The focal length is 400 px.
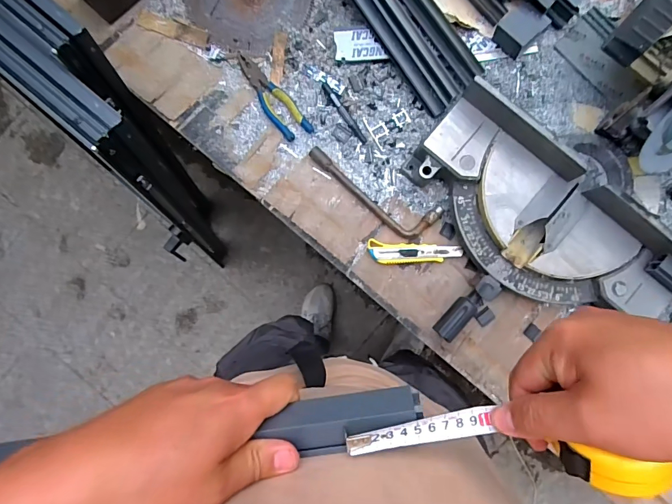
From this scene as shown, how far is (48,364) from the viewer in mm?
1438

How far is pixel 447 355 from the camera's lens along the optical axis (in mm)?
714

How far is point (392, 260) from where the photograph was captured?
0.720 metres

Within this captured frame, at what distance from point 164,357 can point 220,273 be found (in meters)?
0.348

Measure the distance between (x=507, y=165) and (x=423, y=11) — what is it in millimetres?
322

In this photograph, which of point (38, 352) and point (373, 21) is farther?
point (38, 352)

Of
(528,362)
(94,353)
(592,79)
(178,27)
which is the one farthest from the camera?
(94,353)

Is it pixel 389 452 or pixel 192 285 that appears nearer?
pixel 389 452

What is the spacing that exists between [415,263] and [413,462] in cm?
46.2

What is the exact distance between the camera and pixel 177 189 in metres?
1.079

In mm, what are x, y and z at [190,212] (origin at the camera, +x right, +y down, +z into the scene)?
(-415, -113, 1179)

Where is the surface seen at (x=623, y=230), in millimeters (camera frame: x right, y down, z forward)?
(468, -35, 638)

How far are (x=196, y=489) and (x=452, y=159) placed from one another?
578mm

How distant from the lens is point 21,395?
4.716 feet

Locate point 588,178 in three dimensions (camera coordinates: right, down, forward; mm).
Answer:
(415, -120, 647)

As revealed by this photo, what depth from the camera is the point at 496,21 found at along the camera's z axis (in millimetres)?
731

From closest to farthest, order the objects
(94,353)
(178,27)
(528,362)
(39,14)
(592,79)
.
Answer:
(528,362), (39,14), (592,79), (178,27), (94,353)

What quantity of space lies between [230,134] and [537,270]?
23.12 inches

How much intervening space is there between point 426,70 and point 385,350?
955 millimetres

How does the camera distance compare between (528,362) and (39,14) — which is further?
(39,14)

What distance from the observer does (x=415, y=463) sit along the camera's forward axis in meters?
0.288

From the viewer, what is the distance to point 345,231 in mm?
735

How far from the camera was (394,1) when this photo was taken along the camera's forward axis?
0.713 metres
